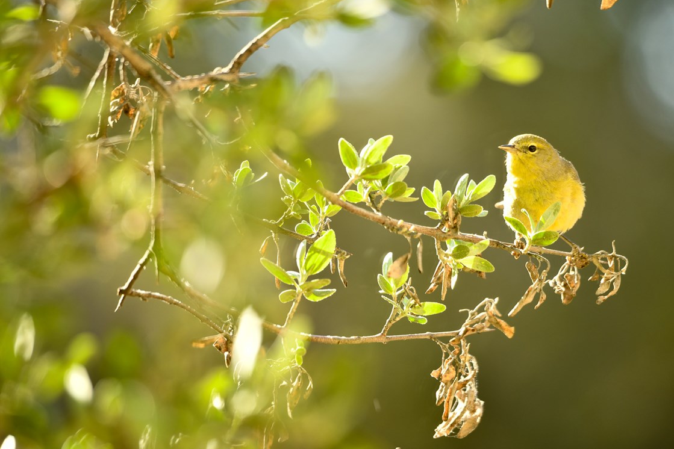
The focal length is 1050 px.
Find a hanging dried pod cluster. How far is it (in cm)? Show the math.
Pixel: (464, 372)
Edge pixels: (448, 435), (485, 298)
Apparent span = sqrt((485 - 448)^2 + (435 - 298)^2) = 142 px
Physical span: about 8.6 cm
Depth = focal length * physical span / apparent span = 1050 * 8.6 / 142 = 63.6 cm
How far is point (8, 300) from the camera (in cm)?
39.4
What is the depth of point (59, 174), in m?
0.39
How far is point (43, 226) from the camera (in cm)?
39.1
